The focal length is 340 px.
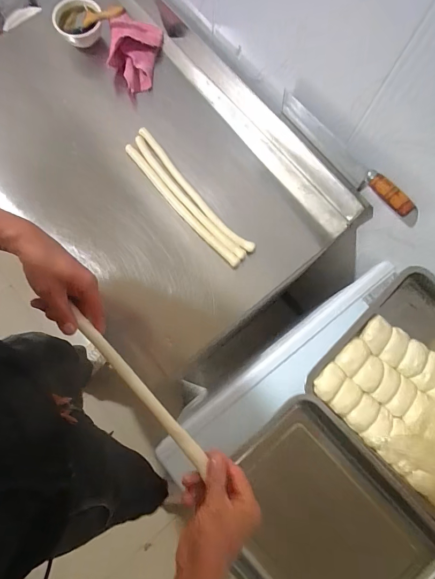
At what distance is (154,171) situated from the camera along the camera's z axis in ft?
2.625

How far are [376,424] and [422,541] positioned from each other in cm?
21.6

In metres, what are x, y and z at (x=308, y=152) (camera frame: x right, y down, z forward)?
(0.199, -0.300, 0.789)

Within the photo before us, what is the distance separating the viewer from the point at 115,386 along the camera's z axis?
1435mm

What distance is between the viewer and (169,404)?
1405 millimetres

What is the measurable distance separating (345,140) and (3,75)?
2.682 ft

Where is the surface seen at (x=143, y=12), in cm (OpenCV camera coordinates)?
(-18.9, -70.0, 91.4)

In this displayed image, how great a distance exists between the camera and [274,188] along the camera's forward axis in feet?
2.748

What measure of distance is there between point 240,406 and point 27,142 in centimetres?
76.3

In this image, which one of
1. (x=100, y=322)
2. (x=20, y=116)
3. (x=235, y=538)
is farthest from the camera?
(x=20, y=116)

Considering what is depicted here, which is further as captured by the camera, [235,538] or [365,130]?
[365,130]

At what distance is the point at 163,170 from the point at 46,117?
0.334m

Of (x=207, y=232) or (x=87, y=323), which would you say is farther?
(x=207, y=232)

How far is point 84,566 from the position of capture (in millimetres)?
1252

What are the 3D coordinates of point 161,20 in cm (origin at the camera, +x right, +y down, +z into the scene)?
(-14.0, -66.4, 89.3)

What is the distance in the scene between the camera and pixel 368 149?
0.666 metres

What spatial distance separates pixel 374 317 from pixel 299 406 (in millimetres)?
218

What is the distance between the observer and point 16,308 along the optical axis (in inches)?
65.88

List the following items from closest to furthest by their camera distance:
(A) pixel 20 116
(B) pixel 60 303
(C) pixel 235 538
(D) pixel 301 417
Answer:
(C) pixel 235 538 → (B) pixel 60 303 → (D) pixel 301 417 → (A) pixel 20 116

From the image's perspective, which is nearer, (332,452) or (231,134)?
(332,452)

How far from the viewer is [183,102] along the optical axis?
88.6 centimetres

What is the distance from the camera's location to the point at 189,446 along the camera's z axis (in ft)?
1.406

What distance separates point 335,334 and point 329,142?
0.394 metres
